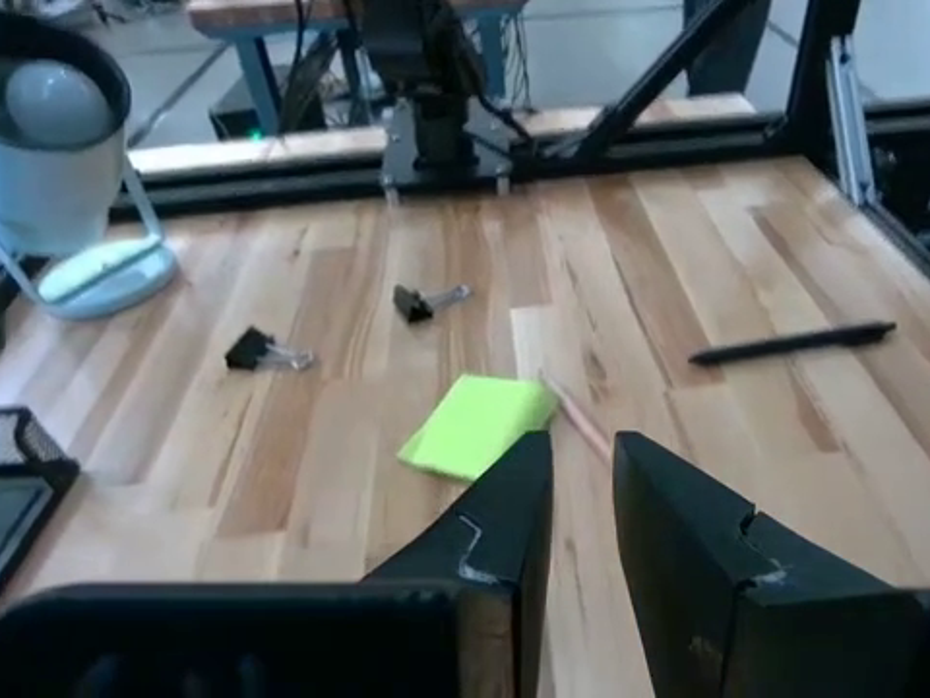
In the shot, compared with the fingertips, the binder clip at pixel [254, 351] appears higher.
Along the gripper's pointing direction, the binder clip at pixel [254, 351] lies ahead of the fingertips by 31.9 centimetres.
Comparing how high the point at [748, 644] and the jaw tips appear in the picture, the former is lower.
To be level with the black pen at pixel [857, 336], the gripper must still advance 30.2 centimetres.
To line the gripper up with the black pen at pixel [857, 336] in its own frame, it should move 20.4 centimetres right and 7.7 centimetres down.
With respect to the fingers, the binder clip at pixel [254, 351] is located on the left.
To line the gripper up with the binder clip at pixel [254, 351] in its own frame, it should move 21.1 centimetres left and 9.4 centimetres down.
